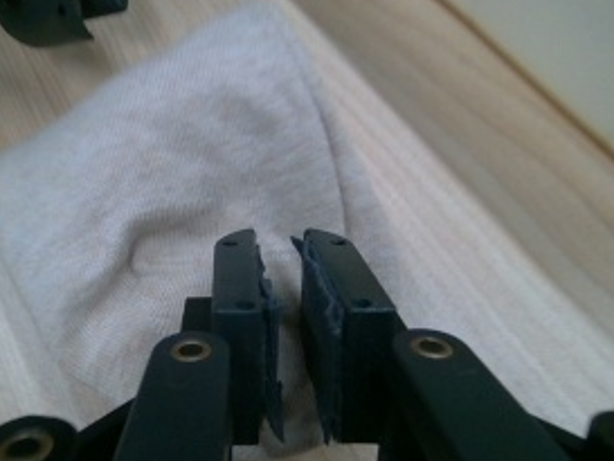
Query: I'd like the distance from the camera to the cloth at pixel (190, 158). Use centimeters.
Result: 10.9
